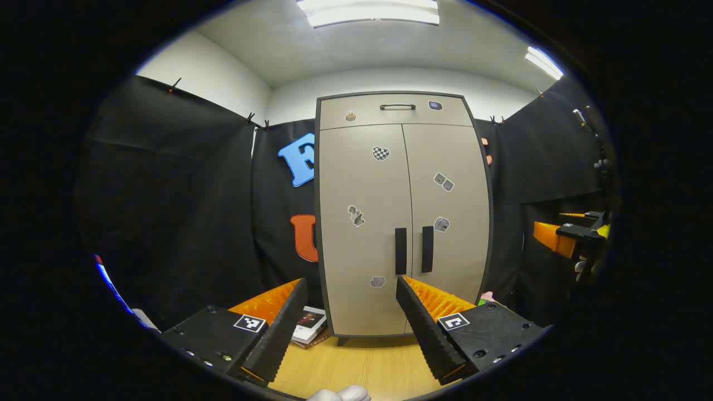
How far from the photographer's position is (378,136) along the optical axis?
0.458 metres

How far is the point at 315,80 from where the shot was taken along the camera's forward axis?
1400 millimetres

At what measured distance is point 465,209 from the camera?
39.6cm

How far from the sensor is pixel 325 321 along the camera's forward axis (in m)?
0.580

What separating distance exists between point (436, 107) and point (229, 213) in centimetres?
102.5

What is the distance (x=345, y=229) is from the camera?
450 mm

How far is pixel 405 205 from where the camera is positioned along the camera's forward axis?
43.8 centimetres

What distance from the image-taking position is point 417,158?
44.0 cm

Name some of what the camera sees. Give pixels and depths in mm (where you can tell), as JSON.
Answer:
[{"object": "bar handle", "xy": [397, 106], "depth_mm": 458}, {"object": "tall beige shoe cabinet", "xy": [401, 217], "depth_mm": 437}, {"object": "wooden floor", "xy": [362, 368]}]

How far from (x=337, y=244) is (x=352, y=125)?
37.7cm

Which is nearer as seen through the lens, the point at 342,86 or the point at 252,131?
the point at 252,131

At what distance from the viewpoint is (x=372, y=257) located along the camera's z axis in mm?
440

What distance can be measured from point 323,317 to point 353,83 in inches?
78.07

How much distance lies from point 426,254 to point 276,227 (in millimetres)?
803

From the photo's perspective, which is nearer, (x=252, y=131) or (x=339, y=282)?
(x=339, y=282)

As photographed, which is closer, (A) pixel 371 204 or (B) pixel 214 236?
(A) pixel 371 204

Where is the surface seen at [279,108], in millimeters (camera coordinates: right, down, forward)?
(-725, -1048, 1394)

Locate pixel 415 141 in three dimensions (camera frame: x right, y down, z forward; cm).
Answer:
(17.0, -19.2, 44.3)
